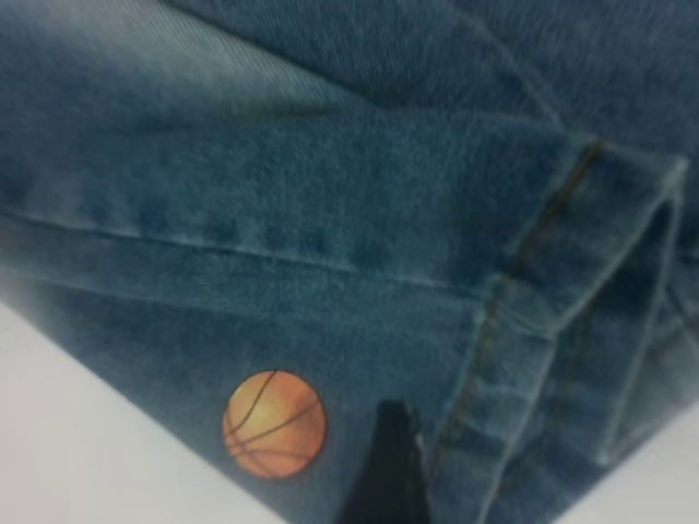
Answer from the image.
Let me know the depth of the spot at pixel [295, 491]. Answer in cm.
21.7cm

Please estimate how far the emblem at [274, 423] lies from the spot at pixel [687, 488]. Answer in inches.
5.1in

